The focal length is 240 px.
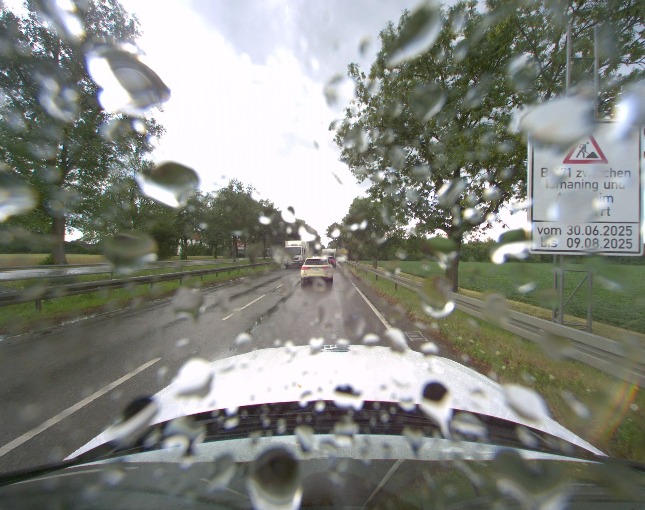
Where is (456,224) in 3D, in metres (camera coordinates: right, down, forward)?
(6.22, -1.37, 11.55)

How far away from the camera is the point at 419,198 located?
41.2 feet

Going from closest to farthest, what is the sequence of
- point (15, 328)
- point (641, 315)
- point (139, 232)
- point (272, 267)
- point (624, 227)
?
point (624, 227), point (15, 328), point (641, 315), point (272, 267), point (139, 232)

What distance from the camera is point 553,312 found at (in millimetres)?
11158

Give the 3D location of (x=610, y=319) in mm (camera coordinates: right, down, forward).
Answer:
(12233, 2826, 10421)

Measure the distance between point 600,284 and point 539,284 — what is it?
5.96m

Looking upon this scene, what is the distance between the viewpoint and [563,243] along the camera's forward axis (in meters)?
4.53

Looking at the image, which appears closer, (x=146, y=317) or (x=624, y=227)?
(x=624, y=227)

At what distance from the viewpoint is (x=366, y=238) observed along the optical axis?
92.7 feet

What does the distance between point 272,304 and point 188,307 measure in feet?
8.24

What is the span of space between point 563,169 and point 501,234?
5.15ft

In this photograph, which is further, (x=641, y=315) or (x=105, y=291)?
(x=641, y=315)

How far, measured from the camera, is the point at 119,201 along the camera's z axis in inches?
1103

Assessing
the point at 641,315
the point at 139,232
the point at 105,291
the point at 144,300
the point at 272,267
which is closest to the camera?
the point at 144,300

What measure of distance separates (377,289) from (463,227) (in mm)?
4479

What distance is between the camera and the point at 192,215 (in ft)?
140

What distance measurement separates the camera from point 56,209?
2163 centimetres

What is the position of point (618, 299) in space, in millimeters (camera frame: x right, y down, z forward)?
(18864, 2934, 15641)

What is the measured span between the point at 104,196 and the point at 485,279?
45.7m

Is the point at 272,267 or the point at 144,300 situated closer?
the point at 144,300

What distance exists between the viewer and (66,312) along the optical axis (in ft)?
21.1

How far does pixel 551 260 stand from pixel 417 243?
77.5 ft

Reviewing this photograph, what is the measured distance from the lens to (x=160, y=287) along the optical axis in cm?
1058
